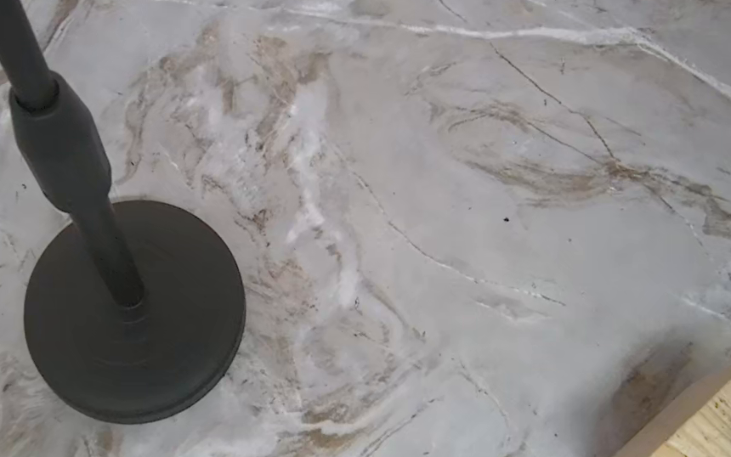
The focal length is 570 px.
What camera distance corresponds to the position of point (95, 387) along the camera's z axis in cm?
24.4

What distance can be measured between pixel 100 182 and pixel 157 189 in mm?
138

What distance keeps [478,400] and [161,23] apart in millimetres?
288

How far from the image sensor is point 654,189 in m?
0.37

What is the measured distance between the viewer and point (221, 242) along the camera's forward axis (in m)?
0.30

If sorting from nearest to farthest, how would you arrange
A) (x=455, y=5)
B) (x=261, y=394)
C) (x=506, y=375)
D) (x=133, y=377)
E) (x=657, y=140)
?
(x=133, y=377) < (x=261, y=394) < (x=506, y=375) < (x=657, y=140) < (x=455, y=5)

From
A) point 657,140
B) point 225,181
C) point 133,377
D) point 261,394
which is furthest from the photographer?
point 657,140

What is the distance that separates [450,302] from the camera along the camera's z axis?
1.033 feet

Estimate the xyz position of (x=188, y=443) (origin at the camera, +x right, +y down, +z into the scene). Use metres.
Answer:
(-0.085, 0.097, 0.255)

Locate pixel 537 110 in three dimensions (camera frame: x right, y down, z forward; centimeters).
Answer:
(9.6, -6.1, 38.5)

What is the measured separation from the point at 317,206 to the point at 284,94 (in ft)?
0.25

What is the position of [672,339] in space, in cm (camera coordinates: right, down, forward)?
(15.2, 5.7, 32.8)

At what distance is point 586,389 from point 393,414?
0.321 feet

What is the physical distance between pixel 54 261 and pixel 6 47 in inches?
6.30

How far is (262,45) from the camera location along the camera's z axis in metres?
0.38

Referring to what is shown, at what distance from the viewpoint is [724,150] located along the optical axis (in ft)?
1.29

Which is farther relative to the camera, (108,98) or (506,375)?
(108,98)

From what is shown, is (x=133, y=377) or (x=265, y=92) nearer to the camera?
(x=133, y=377)

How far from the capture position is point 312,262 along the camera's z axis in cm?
31.3

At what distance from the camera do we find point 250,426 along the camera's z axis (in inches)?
10.42

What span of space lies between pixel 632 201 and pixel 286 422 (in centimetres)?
22.8

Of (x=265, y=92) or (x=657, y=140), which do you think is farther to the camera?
(x=657, y=140)

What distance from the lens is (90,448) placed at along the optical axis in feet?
0.80
